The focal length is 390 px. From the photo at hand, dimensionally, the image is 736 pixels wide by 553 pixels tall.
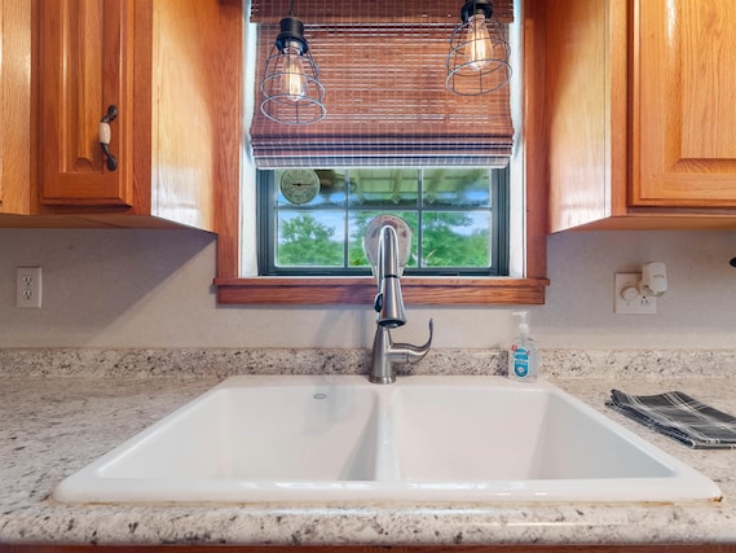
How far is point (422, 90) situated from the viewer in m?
1.10

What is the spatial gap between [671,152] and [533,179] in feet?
1.20

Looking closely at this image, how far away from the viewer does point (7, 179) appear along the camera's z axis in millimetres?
761

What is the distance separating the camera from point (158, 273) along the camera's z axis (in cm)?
111

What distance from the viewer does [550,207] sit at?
104 cm

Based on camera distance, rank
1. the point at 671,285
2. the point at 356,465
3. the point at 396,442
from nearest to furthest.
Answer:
the point at 396,442 → the point at 356,465 → the point at 671,285

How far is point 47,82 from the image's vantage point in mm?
766

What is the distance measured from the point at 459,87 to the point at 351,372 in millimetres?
862

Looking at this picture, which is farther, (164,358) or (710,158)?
(164,358)

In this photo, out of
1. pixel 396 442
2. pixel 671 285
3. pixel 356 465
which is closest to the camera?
pixel 396 442

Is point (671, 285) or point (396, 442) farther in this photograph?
point (671, 285)

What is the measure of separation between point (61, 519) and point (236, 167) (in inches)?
34.5

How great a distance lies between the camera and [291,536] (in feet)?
1.45

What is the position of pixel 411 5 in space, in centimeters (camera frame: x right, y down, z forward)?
(13, -77, 110)

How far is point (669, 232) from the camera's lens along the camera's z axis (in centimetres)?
104

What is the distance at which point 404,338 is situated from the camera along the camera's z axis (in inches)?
42.2

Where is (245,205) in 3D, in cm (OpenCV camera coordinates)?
(-37, -21, 118)

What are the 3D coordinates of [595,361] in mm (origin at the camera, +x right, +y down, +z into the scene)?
(623, 233, 1027)

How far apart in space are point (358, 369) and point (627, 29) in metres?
0.96

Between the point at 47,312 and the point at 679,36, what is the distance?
1.64 m

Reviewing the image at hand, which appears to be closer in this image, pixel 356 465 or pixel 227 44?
pixel 356 465

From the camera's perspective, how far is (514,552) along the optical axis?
480 millimetres

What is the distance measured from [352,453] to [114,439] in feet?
1.55
